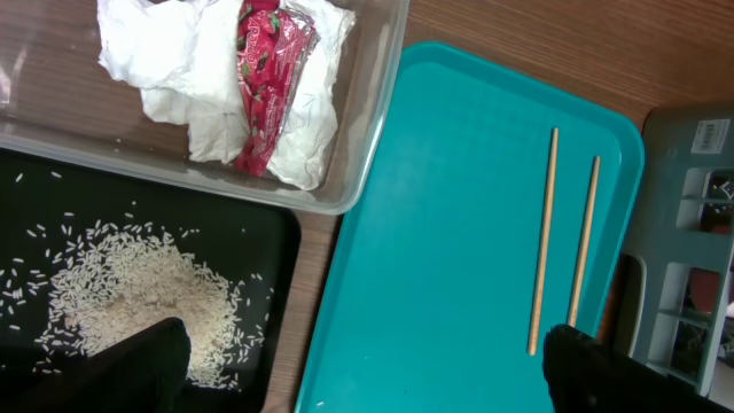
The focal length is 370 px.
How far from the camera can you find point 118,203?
0.979ft

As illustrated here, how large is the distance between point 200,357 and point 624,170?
0.47 meters

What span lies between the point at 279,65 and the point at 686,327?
1.449ft

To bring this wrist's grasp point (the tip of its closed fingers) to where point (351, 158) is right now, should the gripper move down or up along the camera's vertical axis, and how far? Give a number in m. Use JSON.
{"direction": "up", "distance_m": 0.069}

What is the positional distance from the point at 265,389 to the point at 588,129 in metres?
0.42

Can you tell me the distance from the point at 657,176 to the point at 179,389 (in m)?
0.48

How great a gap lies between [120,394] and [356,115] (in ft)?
0.84

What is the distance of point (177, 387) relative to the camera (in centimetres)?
9.1

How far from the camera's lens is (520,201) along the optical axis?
1.264 ft

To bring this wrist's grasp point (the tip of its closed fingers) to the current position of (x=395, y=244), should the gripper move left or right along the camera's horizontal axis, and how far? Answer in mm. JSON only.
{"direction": "right", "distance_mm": 27}

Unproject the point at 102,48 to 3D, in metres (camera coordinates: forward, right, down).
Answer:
(0.281, -0.202, -0.121)

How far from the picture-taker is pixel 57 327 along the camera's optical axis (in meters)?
0.29

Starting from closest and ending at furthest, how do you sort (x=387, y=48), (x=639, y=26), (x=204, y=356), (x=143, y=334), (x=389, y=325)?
(x=143, y=334)
(x=387, y=48)
(x=204, y=356)
(x=389, y=325)
(x=639, y=26)

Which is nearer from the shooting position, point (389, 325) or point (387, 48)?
point (387, 48)

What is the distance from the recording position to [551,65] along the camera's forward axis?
385 mm

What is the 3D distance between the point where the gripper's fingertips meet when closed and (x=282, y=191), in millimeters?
214

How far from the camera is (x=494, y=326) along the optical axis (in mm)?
390

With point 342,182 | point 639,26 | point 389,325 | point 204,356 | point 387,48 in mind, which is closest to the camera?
point 387,48

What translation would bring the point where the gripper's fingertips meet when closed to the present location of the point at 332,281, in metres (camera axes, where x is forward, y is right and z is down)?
(0.245, -0.032, 0.033)

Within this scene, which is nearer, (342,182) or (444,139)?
(342,182)

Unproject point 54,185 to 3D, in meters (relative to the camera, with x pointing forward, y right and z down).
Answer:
(0.287, -0.244, -0.018)

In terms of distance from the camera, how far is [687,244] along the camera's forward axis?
361 mm

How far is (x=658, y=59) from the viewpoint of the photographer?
41.7cm

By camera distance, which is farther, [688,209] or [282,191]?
[688,209]

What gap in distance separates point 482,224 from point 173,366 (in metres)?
0.33

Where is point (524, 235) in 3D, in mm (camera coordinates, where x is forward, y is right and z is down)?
(390, 164, 29)

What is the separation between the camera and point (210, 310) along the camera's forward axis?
0.32m
